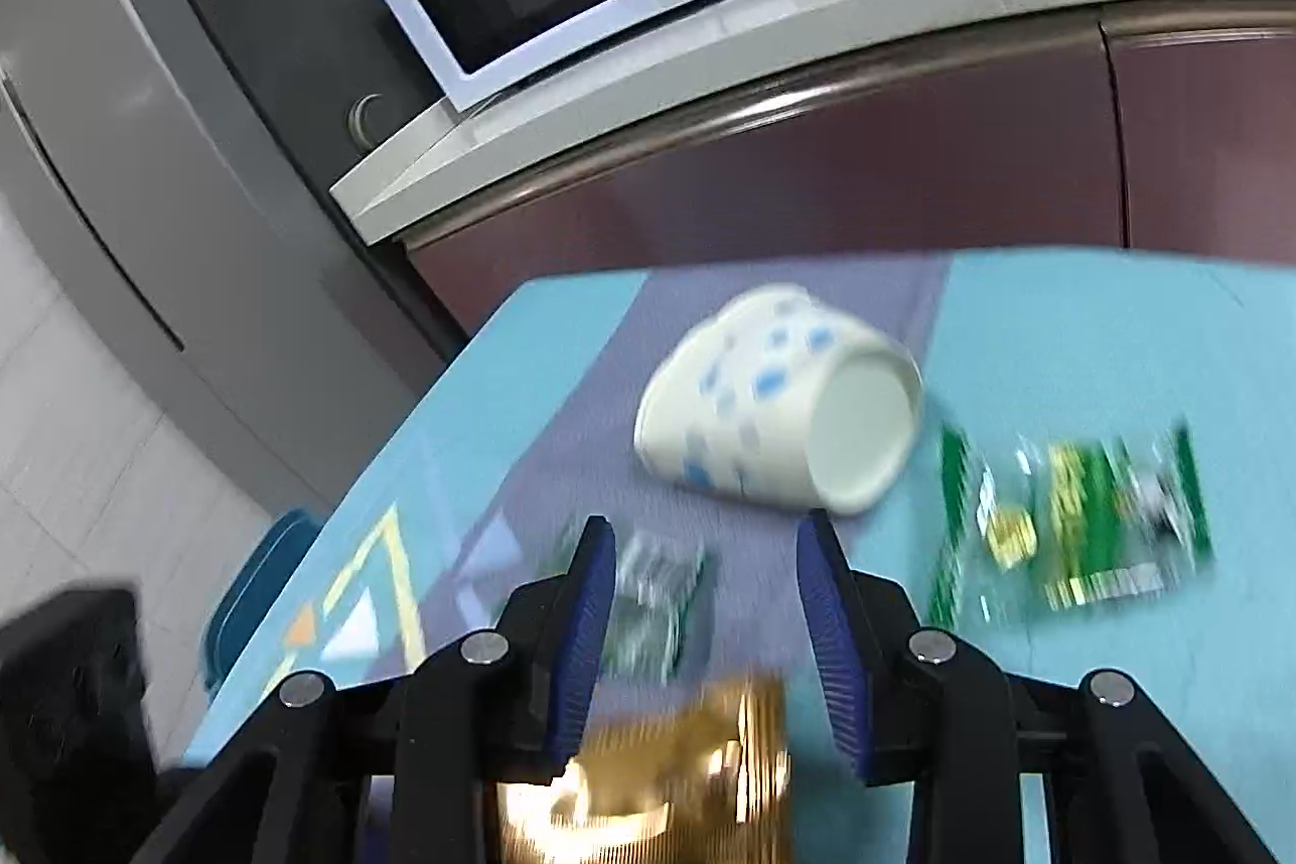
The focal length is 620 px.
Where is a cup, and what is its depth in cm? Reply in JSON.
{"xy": [774, 411], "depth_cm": 17.4}
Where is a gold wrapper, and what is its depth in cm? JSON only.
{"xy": [666, 823], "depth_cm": 11.4}
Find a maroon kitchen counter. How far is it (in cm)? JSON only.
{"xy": [897, 17], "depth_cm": 36.3}
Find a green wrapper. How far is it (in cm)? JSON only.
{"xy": [1077, 520], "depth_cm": 13.7}
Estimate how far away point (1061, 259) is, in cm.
21.3
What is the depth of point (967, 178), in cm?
43.7
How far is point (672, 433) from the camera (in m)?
0.208
